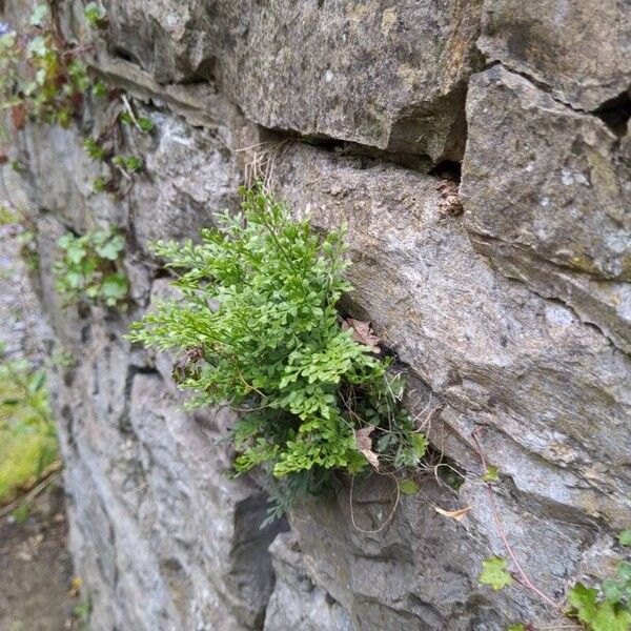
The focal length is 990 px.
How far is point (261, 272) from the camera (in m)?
0.488
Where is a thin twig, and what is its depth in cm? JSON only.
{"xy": [503, 532], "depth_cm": 46.1}
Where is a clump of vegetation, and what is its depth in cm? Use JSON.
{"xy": [282, 349], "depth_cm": 49.1}
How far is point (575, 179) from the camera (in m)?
0.390
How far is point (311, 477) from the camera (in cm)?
52.5
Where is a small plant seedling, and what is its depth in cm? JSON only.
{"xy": [92, 268], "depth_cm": 83.9}
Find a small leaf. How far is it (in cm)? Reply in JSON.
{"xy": [583, 602], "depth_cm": 41.8}
